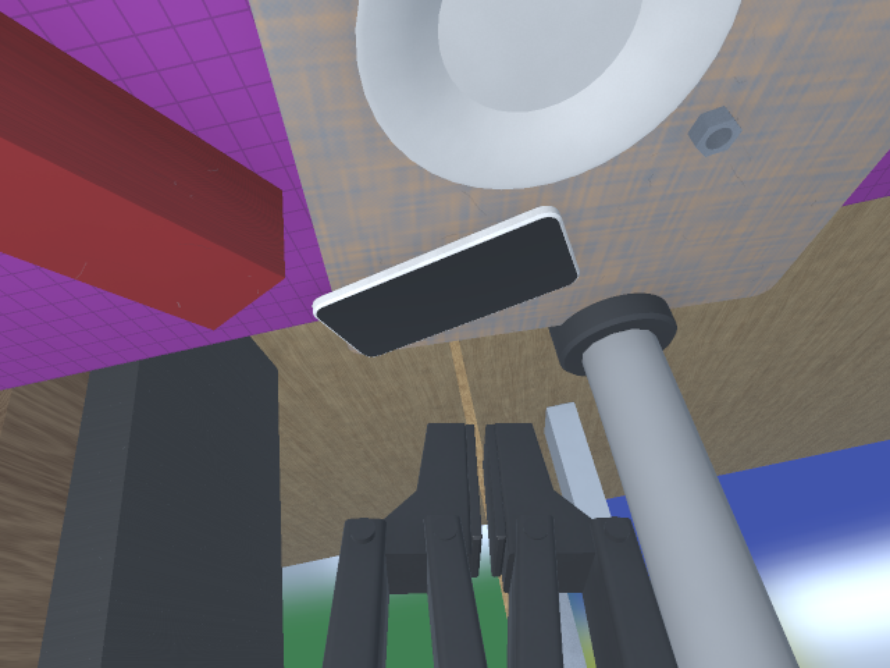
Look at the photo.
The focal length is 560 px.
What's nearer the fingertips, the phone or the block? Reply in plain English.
The block — that one's closer.
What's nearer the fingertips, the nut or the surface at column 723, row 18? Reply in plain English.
The surface at column 723, row 18 — that one's closer.
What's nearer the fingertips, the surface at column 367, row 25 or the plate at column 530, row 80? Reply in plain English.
The surface at column 367, row 25 — that one's closer.
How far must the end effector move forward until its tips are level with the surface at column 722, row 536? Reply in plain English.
The surface at column 722, row 536: 0.084 m.
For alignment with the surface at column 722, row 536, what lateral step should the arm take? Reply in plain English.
Roughly 0.146 m to the right for the surface at column 722, row 536.
